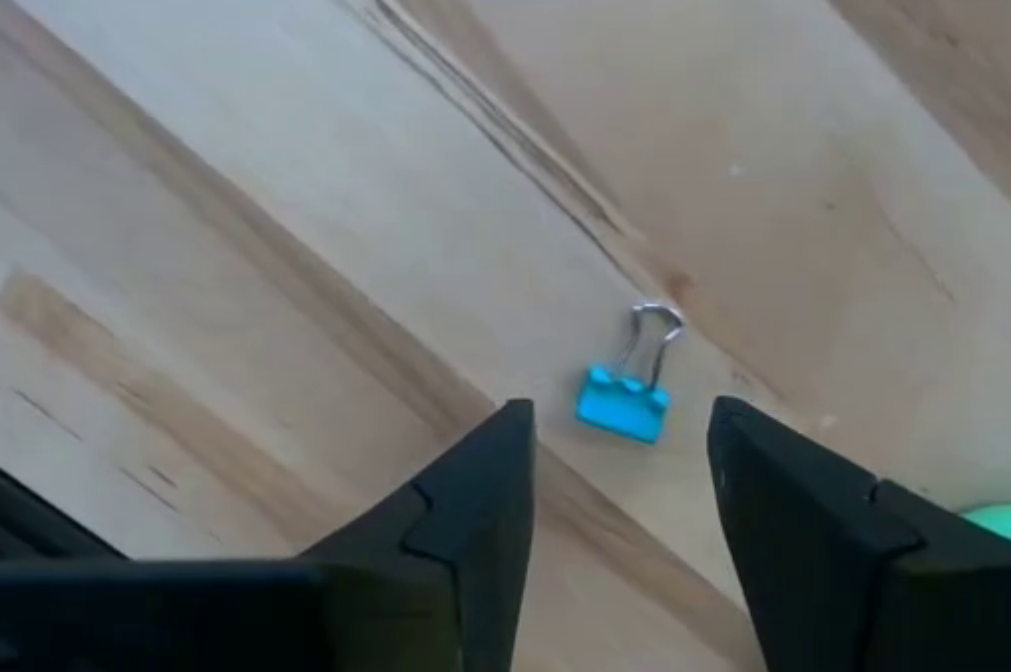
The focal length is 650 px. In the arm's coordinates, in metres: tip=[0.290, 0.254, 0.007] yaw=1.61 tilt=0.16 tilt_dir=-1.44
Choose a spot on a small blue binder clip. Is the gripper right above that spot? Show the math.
Small blue binder clip: at (623, 404)
Where the gripper would land: (640, 387)
Error right in the image ≈ -0.003 m
Error up in the image ≈ -0.004 m
Image right, in the arm's axes = (cos(yaw), sin(yaw)) = (cos(1.61), sin(1.61)) = (-0.039, 0.999)
Image up, in the arm's axes = (-sin(yaw), cos(yaw)) = (-0.999, -0.039)
Move = error right × image right + error up × image up = -0.003 × (-0.039, 0.999) + (-0.004) × (-0.999, -0.039) = (0.004, -0.003) m
Target = tip + move = (0.290, 0.254) + (0.004, -0.003) = (0.294, 0.251) m
Length of the move = √(0.004² + (-0.003)²) = 0.005 m
Lined up (within 0.02 m)? 0.005 < 0.02, so yes
